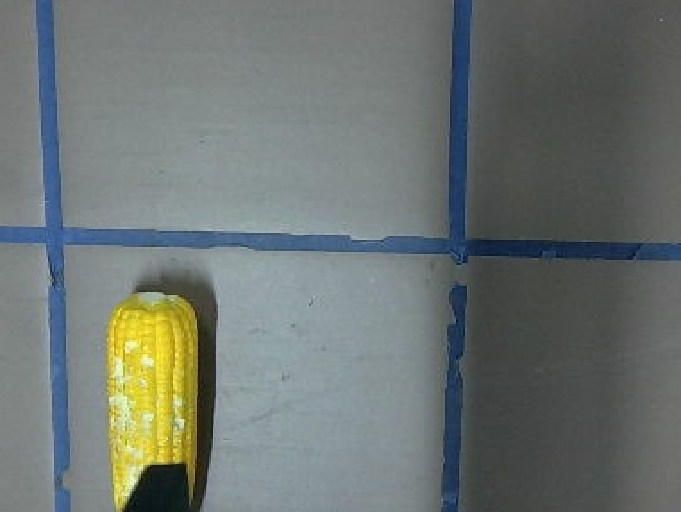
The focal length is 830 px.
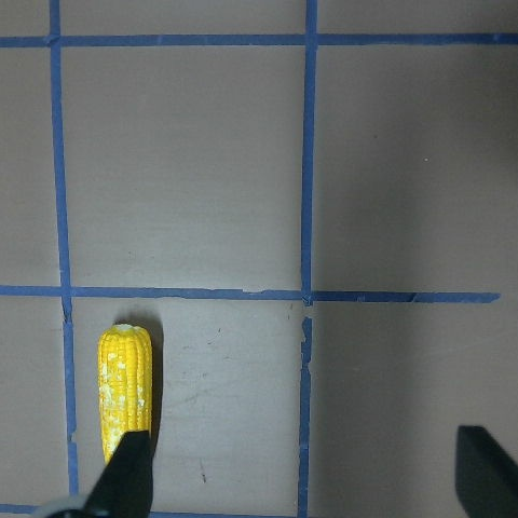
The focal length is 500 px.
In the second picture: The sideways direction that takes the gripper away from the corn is right.
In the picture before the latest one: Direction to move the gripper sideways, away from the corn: right.
